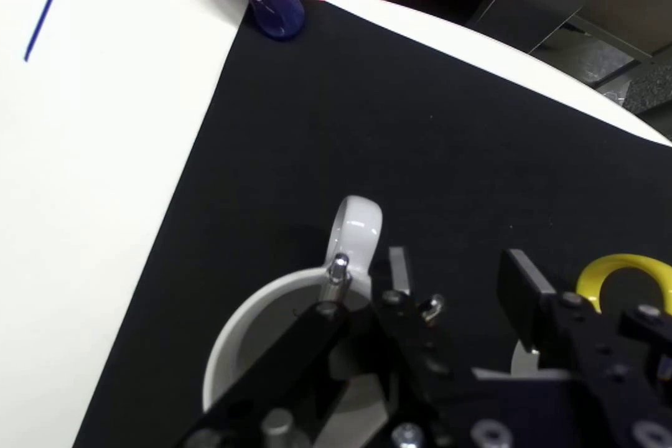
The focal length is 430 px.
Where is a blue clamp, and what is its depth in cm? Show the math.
Pixel: (280, 22)
Endpoints: (256, 20), (303, 20)
Size in pixels = 303 − 256 = 47 px
True size ≈ 2.9 cm
Distance from the camera = focal length × true size ÷ size in pixels = 430 × 2.9 ÷ 47 = 26.5 cm
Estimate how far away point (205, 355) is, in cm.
25.0
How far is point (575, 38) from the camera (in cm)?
77.3
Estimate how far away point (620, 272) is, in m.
0.301
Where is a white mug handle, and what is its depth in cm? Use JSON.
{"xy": [358, 218], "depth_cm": 18.8}
